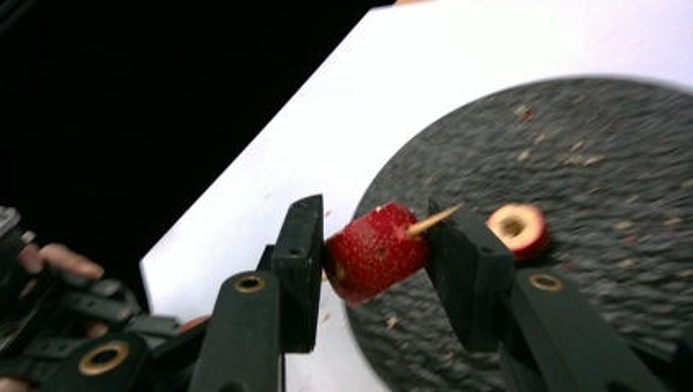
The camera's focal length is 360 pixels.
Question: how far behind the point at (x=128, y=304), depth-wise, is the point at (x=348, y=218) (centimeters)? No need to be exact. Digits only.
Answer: 8

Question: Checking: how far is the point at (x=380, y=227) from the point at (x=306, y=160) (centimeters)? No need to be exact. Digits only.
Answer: 31

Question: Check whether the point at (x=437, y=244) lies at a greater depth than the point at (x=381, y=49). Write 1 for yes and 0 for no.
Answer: 0

